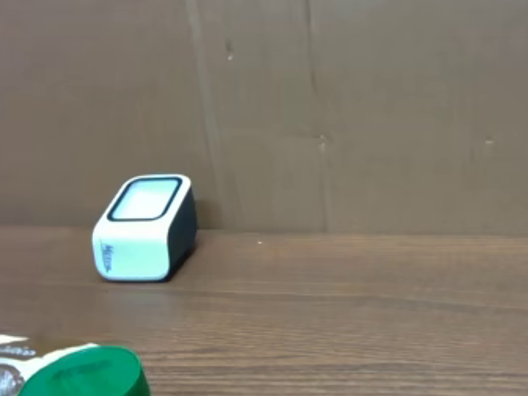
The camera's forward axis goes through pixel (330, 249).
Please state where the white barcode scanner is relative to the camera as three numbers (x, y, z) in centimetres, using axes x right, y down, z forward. [-19.7, -2.6, 55.2]
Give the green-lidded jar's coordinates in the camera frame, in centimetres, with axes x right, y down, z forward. [-12.9, 7.5, 27.5]
